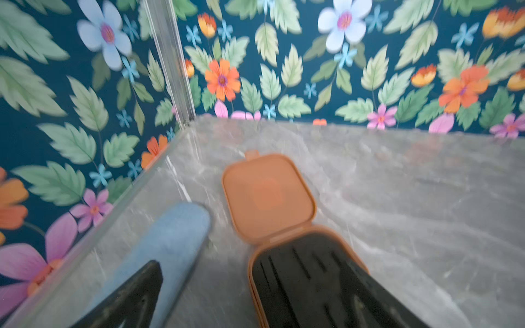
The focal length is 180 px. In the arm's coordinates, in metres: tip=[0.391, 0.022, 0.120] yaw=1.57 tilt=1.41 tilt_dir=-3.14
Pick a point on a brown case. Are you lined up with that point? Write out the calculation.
Brown case: pixel (266, 196)
Going straight down, the gripper lands: below the image
Error right in the image ≈ 0.016 m
Error up in the image ≈ 0.117 m
Image right, in the arm's axes = (cos(yaw), sin(yaw)) = (cos(1.57), sin(1.57)) = (0.001, 1.000)
Image up, in the arm's axes = (-sin(yaw), cos(yaw)) = (-1.000, 0.001)
Move = error right · image right + error up · image up = 0.016 · (0.001, 1.000) + 0.117 · (-1.000, 0.001) = (-0.117, 0.016) m
Goal = tip + move = (0.391, 0.022) + (-0.117, 0.016) = (0.274, 0.038) m
Distance to move = √((-0.117)² + 0.016²) = 0.118 m
Lined up (within 0.02 m)? 0.118 ≥ 0.02, so no
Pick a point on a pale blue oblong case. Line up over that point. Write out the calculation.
Pale blue oblong case: pixel (170, 243)
Going straight down, the gripper lands: below the image
Error right in the image ≈ -0.086 m
Error up in the image ≈ 0.060 m
Image right, in the arm's axes = (cos(yaw), sin(yaw)) = (cos(1.57), sin(1.57)) = (0.001, 1.000)
Image up, in the arm's axes = (-sin(yaw), cos(yaw)) = (-1.000, 0.001)
Move = error right · image right + error up · image up = -0.086 · (0.001, 1.000) + 0.060 · (-1.000, 0.001) = (-0.060, -0.086) m
Goal = tip + move = (0.391, 0.022) + (-0.060, -0.086) = (0.331, -0.064) m
Distance to move = √((-0.060)² + (-0.086)²) = 0.105 m
Lined up to begin with (within 0.02 m)? 0.105 ≥ 0.02, so no
